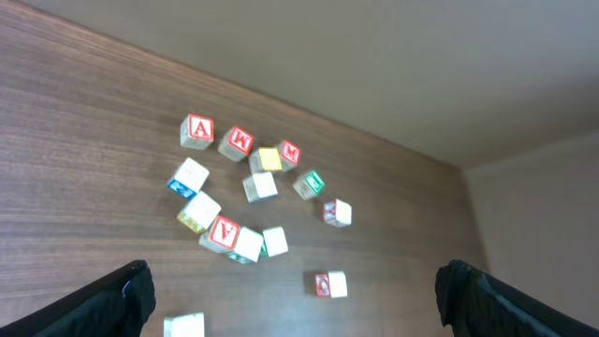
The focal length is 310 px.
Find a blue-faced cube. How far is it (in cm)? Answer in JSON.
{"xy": [188, 179], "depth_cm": 32.8}
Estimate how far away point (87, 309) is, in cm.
6.7
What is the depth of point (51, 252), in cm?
26.0
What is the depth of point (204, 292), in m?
0.328
